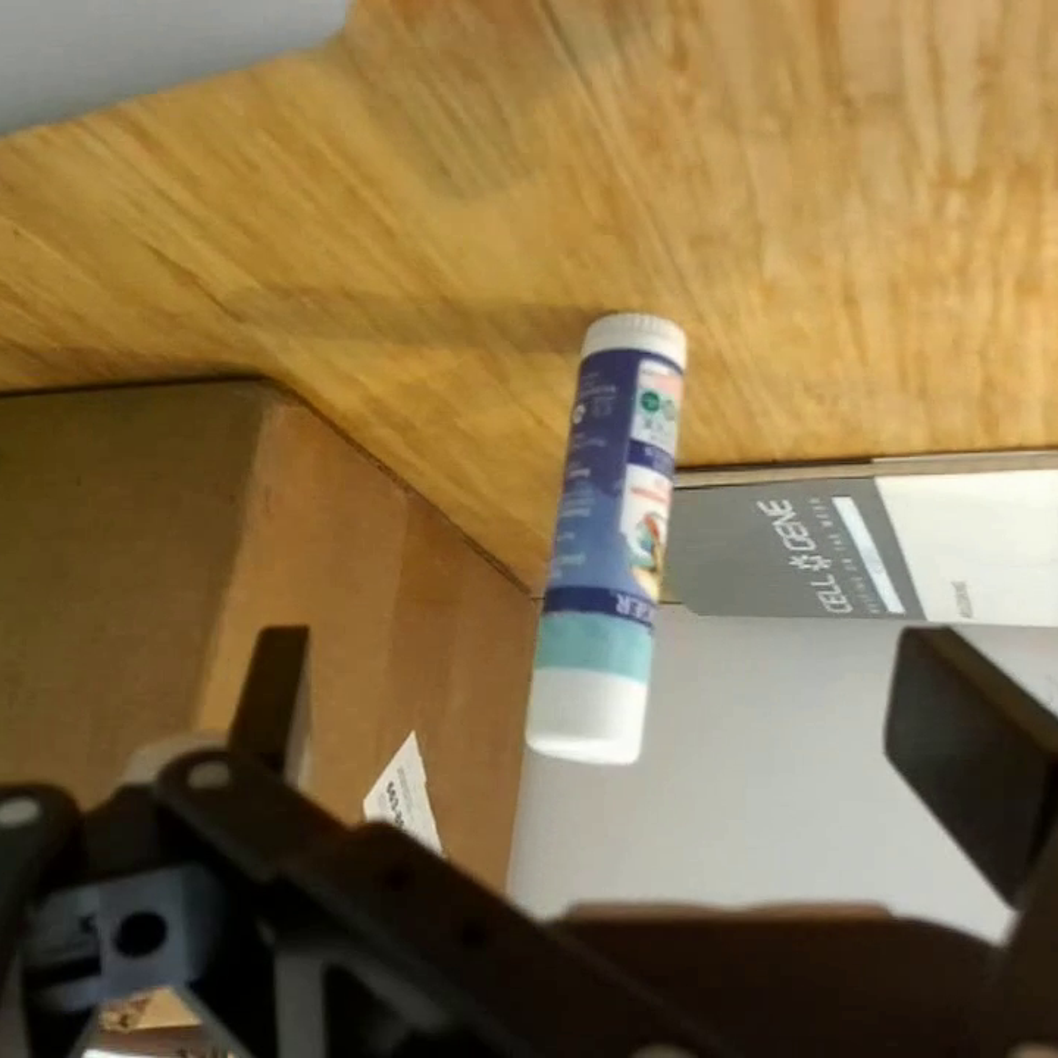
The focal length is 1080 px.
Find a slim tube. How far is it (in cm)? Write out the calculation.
Pixel: (609, 537)
Endpoints: (580, 761), (636, 315)
Size in the image = √((636 − 580)² + (761 − 315)²) = 450 px
True size ≈ 9.3 cm
Distance = focal length × true size / size in the image = 1080 × 9.3 / 450 = 22.3 cm
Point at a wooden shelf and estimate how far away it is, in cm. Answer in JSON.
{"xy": [922, 219], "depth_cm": 18.2}
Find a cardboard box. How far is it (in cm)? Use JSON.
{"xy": [84, 572], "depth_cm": 28.7}
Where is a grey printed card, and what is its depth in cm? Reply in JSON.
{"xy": [776, 550], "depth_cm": 33.3}
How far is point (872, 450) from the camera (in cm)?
27.1
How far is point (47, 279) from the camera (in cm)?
25.9
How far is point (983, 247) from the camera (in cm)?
18.7
